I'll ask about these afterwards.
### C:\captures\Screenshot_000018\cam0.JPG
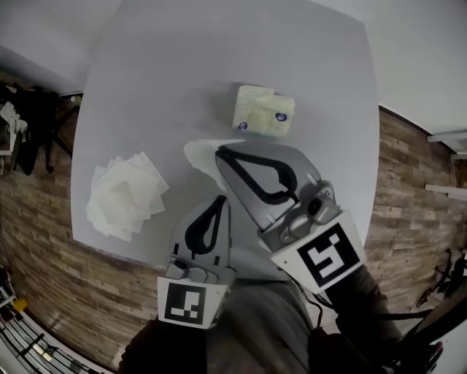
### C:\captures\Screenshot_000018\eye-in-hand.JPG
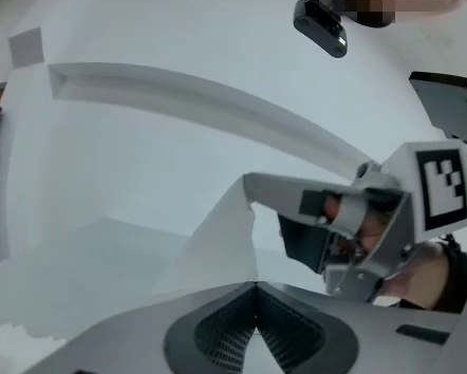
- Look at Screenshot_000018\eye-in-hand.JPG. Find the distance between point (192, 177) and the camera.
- about 81.5 centimeters
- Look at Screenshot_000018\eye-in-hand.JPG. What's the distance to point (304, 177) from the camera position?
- about 92.0 centimeters
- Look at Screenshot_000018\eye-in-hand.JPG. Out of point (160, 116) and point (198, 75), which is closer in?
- point (198, 75)
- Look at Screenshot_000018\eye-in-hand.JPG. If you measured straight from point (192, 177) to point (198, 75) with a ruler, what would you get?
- about 48.0 centimeters
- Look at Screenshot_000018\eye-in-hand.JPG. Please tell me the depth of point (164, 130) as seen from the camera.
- about 79.0 centimeters
